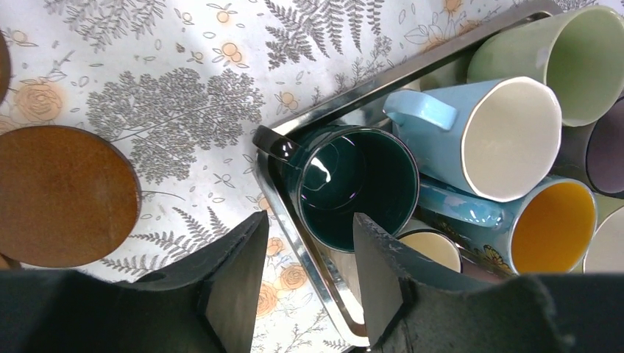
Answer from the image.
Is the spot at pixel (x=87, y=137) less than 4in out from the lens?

No.

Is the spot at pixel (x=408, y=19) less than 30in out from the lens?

Yes.

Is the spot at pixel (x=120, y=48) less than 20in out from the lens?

Yes.

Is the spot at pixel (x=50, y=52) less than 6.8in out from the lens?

No.

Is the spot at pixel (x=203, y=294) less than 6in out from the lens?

Yes.

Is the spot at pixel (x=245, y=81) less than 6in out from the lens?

No.

